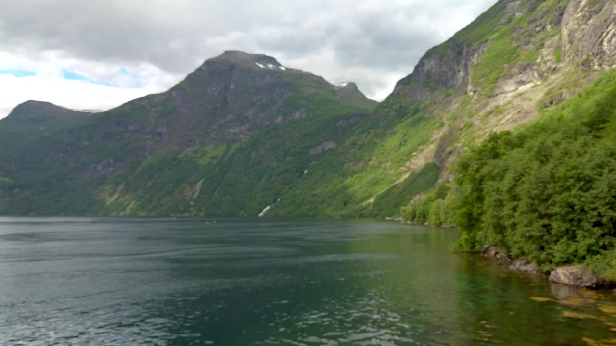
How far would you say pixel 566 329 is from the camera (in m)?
38.4

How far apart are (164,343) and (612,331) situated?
38.0 m

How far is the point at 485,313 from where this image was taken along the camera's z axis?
45.1 meters

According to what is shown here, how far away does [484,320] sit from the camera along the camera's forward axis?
139ft

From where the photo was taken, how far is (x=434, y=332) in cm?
3912

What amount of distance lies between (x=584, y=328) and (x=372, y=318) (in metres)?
18.5

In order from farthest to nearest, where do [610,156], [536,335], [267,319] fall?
[610,156]
[267,319]
[536,335]

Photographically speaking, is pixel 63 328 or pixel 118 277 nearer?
pixel 63 328

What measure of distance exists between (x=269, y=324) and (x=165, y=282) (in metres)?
31.3

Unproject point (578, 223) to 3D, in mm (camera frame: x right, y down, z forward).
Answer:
(34399, 6463, 56750)

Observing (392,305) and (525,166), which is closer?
(392,305)

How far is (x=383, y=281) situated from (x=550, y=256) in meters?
23.3

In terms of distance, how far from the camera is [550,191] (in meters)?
60.3

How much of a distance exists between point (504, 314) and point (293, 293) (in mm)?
26142

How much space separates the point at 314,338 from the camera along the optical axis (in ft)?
127

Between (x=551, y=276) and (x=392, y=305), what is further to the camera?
(x=551, y=276)

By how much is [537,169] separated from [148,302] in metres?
56.5

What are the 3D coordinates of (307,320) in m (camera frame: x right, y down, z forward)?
(-0.07, 14.94, 45.00)

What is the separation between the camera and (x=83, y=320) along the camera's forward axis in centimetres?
4659

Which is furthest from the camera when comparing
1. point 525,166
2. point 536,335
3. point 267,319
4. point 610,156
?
point 525,166

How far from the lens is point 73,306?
53188 mm

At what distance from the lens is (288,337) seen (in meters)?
39.4

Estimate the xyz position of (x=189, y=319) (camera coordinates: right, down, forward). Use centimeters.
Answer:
(-1224, 1523, 4619)
